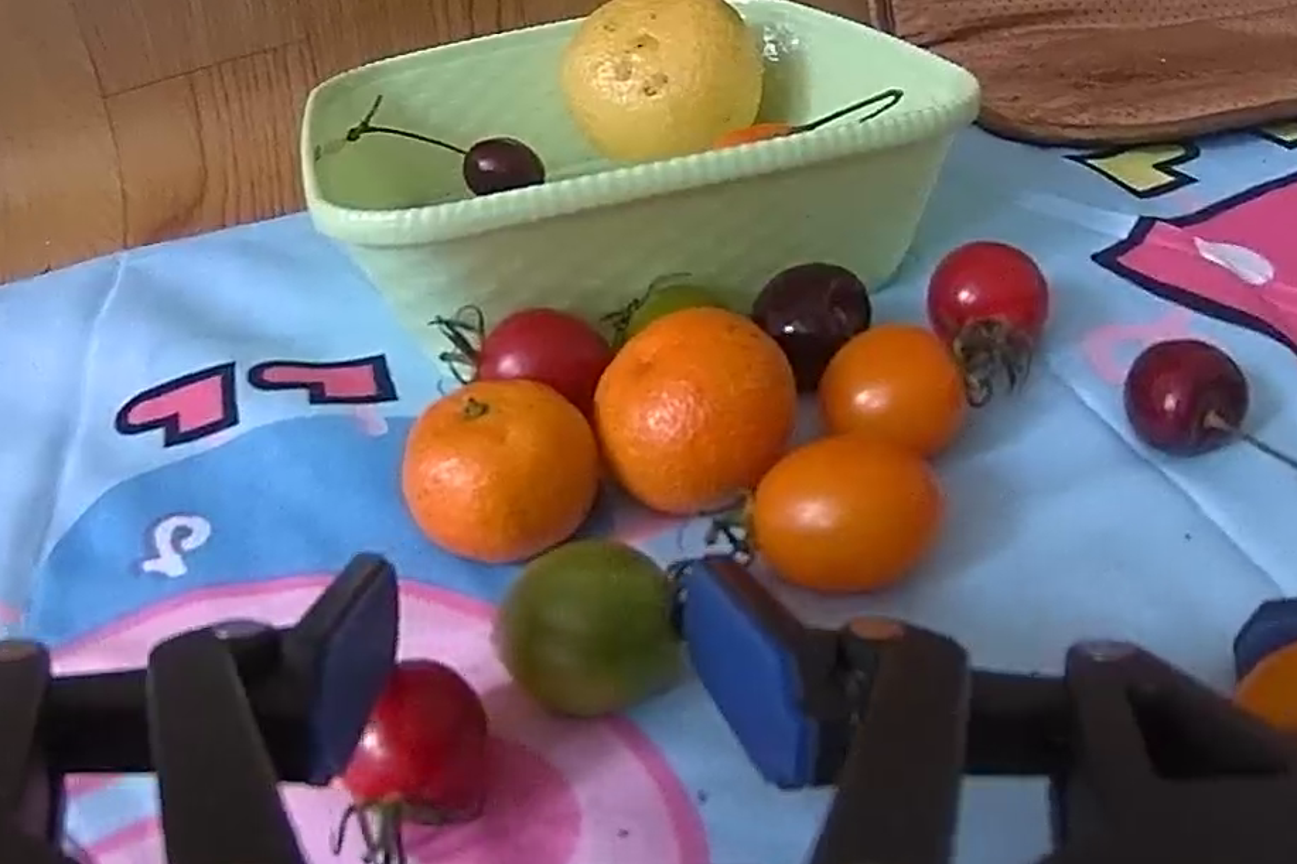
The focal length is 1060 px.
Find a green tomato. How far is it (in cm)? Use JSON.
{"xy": [590, 624], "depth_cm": 16.0}
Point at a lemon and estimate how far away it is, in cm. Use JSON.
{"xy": [664, 68], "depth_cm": 32.2}
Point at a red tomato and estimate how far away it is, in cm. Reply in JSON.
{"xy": [416, 744], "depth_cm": 14.7}
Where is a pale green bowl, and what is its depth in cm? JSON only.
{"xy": [632, 214], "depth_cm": 22.9}
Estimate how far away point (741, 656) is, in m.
0.120
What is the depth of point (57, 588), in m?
0.212
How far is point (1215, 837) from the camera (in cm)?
5.6
